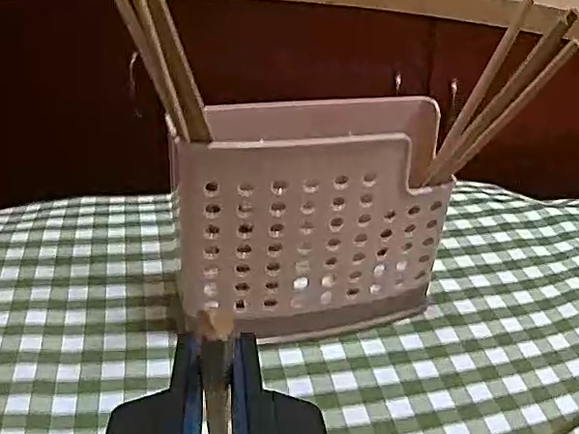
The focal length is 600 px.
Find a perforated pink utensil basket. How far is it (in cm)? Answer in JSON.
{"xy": [305, 229], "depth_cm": 35.8}
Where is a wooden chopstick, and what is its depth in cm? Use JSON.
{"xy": [166, 33], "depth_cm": 28.1}
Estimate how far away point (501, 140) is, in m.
0.739
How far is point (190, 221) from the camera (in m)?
0.346
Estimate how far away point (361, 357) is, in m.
0.382
